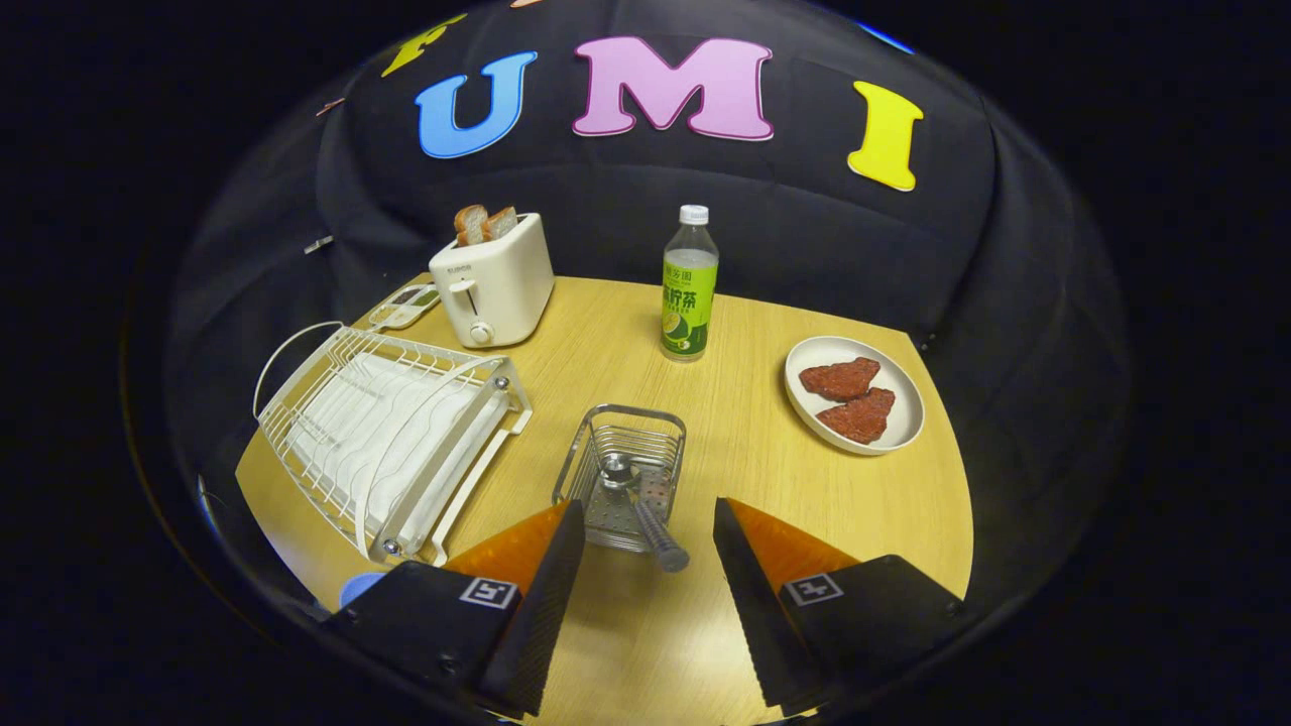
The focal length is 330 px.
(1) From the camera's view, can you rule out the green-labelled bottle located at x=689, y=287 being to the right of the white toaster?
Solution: No
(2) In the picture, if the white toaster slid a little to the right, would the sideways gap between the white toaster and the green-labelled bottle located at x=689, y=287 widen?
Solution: No
